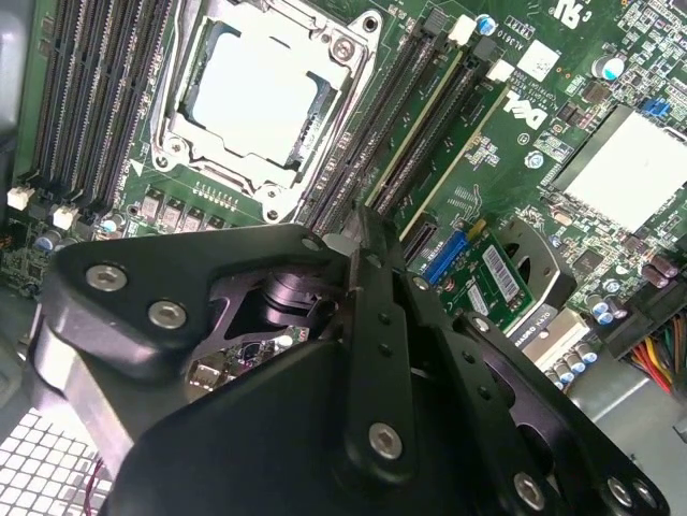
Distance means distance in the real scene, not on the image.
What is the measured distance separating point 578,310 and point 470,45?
0.515 ft

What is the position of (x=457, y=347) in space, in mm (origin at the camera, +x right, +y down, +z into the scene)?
(27, 21, 98)

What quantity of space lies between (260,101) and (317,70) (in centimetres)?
2.6

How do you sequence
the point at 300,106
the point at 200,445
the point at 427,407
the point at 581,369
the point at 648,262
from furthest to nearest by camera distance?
the point at 581,369 > the point at 648,262 > the point at 300,106 > the point at 427,407 > the point at 200,445

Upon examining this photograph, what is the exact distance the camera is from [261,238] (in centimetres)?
10.7

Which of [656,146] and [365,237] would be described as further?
[656,146]

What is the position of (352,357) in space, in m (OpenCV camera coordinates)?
(0.002, 0.019, 0.079)

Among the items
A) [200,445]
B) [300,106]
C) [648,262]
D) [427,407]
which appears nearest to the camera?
[200,445]

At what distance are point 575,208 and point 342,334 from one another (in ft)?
0.533

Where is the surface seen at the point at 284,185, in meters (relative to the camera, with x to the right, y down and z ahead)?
(-0.026, -0.032, 0.194)

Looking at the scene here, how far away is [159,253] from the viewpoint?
0.276 ft

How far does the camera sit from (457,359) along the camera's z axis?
9.3cm

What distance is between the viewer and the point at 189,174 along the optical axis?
19.9 cm

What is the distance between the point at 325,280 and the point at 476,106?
0.095m

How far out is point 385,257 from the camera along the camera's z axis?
136 mm

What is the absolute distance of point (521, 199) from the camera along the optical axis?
202 millimetres

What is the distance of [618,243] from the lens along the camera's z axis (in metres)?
0.213

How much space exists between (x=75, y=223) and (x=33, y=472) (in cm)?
11.0

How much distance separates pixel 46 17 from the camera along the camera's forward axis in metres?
0.165

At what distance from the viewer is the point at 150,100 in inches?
7.17

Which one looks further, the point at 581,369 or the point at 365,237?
the point at 581,369

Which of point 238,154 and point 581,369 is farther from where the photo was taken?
point 581,369

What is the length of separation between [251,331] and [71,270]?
0.145 ft
